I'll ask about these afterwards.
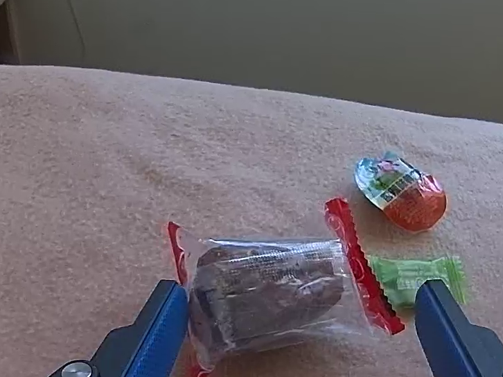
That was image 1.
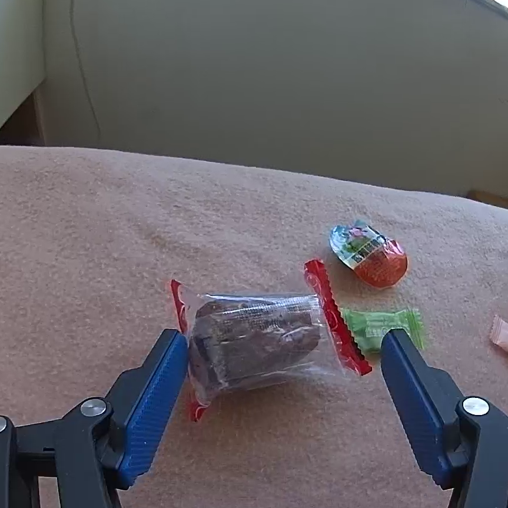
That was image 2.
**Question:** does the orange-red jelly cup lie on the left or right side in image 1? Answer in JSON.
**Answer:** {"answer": "right"}

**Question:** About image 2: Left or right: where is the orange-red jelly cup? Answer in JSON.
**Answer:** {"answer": "right"}

